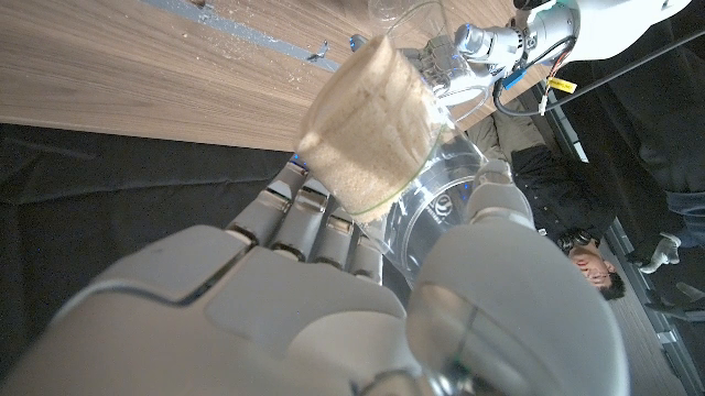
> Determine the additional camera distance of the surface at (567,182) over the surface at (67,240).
Approx. 103.7 cm.
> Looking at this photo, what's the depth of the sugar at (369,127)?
Approx. 9.7 cm.
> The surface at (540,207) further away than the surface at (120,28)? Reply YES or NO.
YES.
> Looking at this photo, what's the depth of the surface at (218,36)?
Approx. 33.4 cm.
